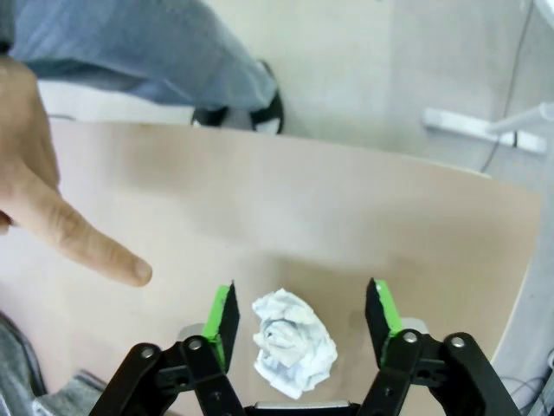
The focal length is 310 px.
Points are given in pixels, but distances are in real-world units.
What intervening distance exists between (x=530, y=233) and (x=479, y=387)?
0.13 meters

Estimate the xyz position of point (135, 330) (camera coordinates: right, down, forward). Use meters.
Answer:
(-0.115, 0.094, 0.233)

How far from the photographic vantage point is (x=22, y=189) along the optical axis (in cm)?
9.9

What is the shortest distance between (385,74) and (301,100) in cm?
30.7

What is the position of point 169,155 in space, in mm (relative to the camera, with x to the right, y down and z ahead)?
(-71, -41, 204)

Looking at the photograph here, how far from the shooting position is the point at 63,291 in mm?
257

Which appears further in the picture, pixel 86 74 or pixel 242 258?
pixel 86 74

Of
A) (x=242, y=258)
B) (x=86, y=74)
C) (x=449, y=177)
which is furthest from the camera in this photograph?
(x=86, y=74)

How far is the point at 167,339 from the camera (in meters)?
0.22

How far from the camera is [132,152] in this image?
0.698ft

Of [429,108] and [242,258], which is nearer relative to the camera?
[242,258]

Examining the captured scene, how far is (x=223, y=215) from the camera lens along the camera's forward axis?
0.20 metres

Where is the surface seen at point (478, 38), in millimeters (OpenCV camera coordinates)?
(724, -631, 837)

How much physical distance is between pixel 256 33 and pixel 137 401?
4.058 feet

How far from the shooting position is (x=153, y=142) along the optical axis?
207mm

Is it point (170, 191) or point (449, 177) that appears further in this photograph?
point (170, 191)

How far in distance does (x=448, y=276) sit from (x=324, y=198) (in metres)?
0.09

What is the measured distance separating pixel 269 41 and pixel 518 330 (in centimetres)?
146.8

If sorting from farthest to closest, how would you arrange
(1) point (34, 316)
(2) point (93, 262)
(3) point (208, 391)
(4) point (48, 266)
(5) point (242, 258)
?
(1) point (34, 316) → (4) point (48, 266) → (5) point (242, 258) → (2) point (93, 262) → (3) point (208, 391)

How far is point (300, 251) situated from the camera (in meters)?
0.19

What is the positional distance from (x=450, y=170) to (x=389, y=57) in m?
0.99

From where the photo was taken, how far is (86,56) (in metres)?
0.36

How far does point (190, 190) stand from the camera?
202 mm
